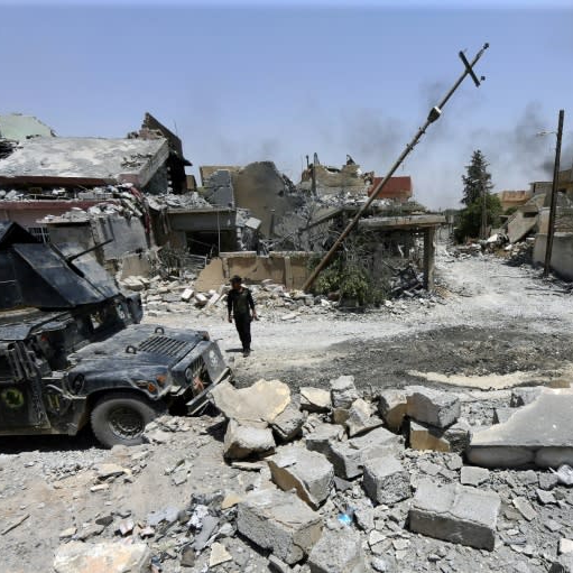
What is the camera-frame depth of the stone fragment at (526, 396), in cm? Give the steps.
Opposite edges: (511, 390), (547, 388)
True span across the view ≈ 39.3 cm
Span in pixels = sqrt((547 - 511)^2 + (390 - 388)^2) = 36 px
Focal length ≈ 380 px
Depth = focal length * true span / span in pixels = 380 * 39.3 / 36 = 414.8 cm
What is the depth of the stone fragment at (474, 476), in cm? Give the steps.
Opposite edges: (459, 473), (490, 478)
True span across the view ≈ 28.1 cm
Span in pixels = sqrt((490 - 459)^2 + (478 - 473)^2) = 31 px
Depth = focal length * true span / span in pixels = 380 * 28.1 / 31 = 344.5 cm
